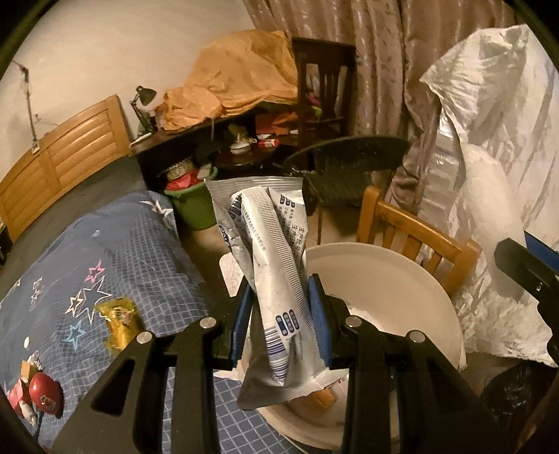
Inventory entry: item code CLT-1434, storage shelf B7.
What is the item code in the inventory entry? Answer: CLT-1434
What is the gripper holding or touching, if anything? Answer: A crumpled silver-white wrapper
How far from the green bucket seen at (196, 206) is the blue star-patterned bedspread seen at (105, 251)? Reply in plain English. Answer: About 80.0 centimetres apart.
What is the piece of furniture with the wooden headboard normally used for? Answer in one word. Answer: Sleeping
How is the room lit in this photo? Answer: The room is lit by fairly bright, soft light, and most of the scene is easy to see.
